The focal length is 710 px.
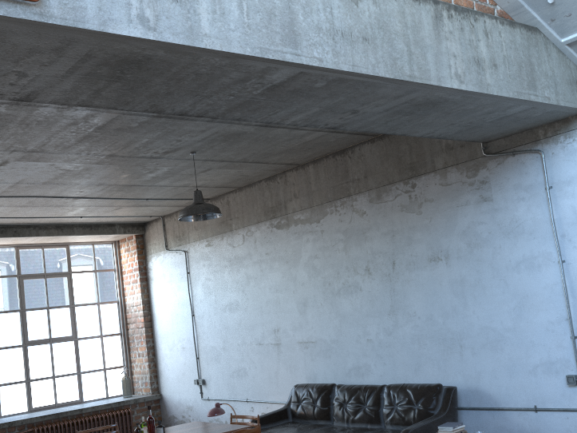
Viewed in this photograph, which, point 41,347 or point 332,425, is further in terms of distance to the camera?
point 41,347

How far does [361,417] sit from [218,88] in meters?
4.89

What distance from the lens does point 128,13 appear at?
11.6ft

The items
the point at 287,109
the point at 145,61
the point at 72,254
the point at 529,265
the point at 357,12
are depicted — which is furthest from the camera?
the point at 72,254

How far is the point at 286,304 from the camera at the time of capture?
9.71 meters

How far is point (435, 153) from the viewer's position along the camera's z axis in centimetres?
780

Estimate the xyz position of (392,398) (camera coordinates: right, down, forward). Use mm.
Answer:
(1135, 1993, 7794)

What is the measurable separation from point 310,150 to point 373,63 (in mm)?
4040

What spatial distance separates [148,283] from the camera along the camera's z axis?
498 inches

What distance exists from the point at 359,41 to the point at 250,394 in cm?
691

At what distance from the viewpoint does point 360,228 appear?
8.66 metres

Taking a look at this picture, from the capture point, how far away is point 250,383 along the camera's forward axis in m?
10.4

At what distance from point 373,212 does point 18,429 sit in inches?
260

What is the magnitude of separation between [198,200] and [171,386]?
5333mm

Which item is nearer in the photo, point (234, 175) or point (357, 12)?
point (357, 12)

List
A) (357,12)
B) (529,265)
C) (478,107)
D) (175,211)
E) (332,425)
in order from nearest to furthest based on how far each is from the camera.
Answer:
(357,12) → (478,107) → (529,265) → (332,425) → (175,211)

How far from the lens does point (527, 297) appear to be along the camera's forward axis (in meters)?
6.98

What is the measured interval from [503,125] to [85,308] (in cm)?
861

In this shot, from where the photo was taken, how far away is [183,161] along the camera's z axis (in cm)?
841

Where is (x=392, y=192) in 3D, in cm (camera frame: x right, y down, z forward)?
(119, -28, 827)

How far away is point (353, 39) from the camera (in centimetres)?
460

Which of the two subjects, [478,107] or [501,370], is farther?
[501,370]

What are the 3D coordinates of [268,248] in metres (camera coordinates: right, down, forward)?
(-0.29, 0.45, 10.01)
